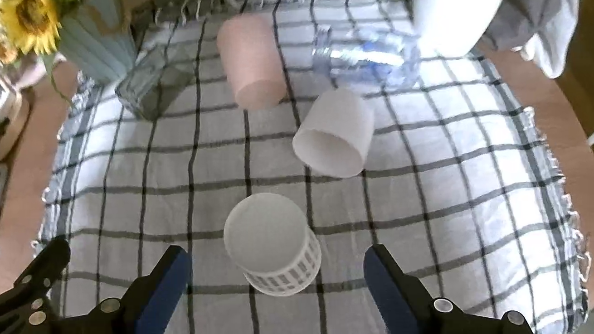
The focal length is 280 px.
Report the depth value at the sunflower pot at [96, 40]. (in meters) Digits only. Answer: 0.305
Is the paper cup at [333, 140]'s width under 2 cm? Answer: no
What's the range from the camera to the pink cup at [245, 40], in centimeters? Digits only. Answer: 28.8
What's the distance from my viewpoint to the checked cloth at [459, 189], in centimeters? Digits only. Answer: 24.8
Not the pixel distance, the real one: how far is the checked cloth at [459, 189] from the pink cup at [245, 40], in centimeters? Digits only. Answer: 28.5
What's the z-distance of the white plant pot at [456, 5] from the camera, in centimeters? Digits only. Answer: 25.6
